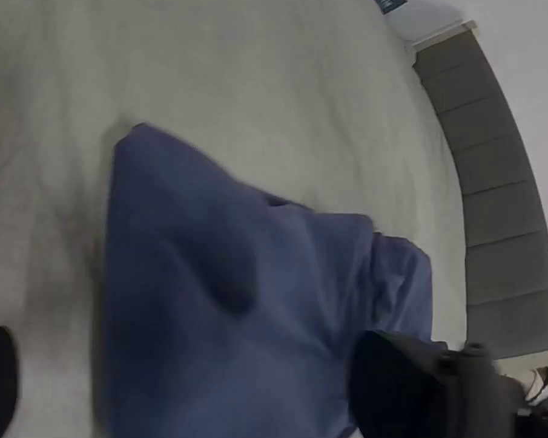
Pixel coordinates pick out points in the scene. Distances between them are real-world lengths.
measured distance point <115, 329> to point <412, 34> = 1519 millimetres.
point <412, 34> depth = 1242 millimetres.
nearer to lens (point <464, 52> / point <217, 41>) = Point <217, 41>.
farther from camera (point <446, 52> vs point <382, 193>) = Point <446, 52>.
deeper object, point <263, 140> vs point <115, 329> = Point <263, 140>.
